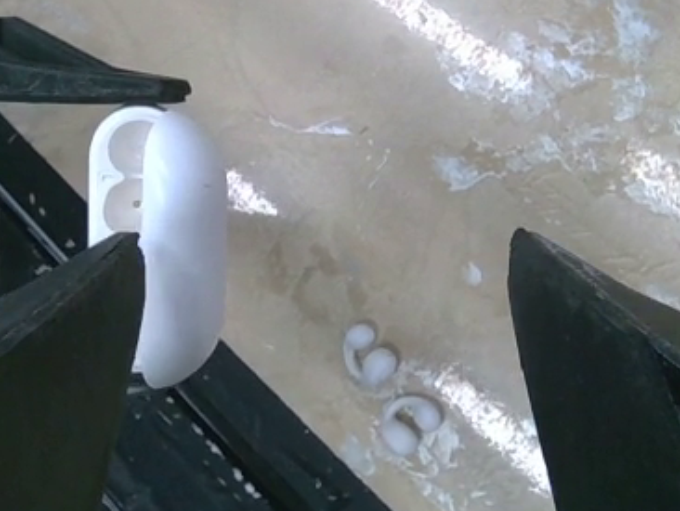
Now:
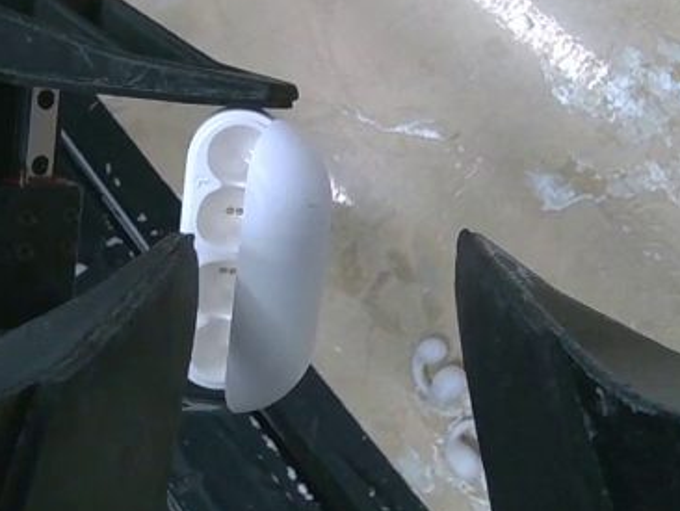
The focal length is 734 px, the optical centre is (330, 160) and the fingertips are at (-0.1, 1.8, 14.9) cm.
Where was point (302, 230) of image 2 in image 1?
[198, 209]
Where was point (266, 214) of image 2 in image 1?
[165, 199]
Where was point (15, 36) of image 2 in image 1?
out of view
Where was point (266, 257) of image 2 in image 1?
[166, 238]
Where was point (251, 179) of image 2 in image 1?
[149, 168]
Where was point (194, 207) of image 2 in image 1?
[99, 201]
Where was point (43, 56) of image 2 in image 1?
out of view
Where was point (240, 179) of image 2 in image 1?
[140, 171]
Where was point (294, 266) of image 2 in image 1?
[193, 243]
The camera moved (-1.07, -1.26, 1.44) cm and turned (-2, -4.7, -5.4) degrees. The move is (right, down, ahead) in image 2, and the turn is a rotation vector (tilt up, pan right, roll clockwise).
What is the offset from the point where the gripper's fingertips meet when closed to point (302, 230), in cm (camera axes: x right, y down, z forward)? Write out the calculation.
Same point in image 1: (198, 209)
Lens distortion: small
With the camera's turn undone = (198, 209) rotated by (2, 4.7, 5.4) degrees = (257, 173)
Shift in y = 173 - 230 = -57 px
Pixels from centre = 173 - 160 = 13 px
Depth = (focal length · move down - pixels from centre · move ahead) / shift = (734 · (-1.26) - 13 · 1.44) / (-57) = (-924.84 - 18.72) / (-57) = -943.56 / (-57) = 16.6 cm
Right of the camera = (x - centre x) · depth / focal length = (302 - 330) · 16.6 / 734 = -0.6 cm
Down from the camera = (y - centre y) · depth / focal length = (230 - 160) · 16.6 / 734 = 1.6 cm
From the fingertips = (right, down, depth) - fingertips = (-0.6, 1.6, 16.6) - (-0.1, 1.8, 14.9) = (-0.5, -0.2, 1.7) cm
Between the fingers? maybe
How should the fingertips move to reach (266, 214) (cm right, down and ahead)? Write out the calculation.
Same point in image 1: (165, 199)
Lens distortion: small
With the camera's turn undone = (165, 199) rotated by (2, 4.7, 5.4) degrees = (226, 160)
Shift in y = 160 - 214 = -54 px
Pixels from centre = 160 - 160 = 0 px
Depth = (focal length · move down - pixels from centre · move ahead) / shift = (734 · (-1.26) - 0 · 1.44) / (-54) = (-924.84 - 0) / (-54) = -924.84 / (-54) = 17.1 cm
Right of the camera = (x - centre x) · depth / focal length = (266 - 330) · 17.1 / 734 = -1.5 cm
Down from the camera = (y - centre y) · depth / focal length = (214 - 160) · 17.1 / 734 = 1.3 cm
From the fingertips = (right, down, depth) - fingertips = (-1.5, 1.3, 17.1) - (-0.1, 1.8, 14.9) = (-1.4, -0.5, 2.2) cm
Between the fingers? no
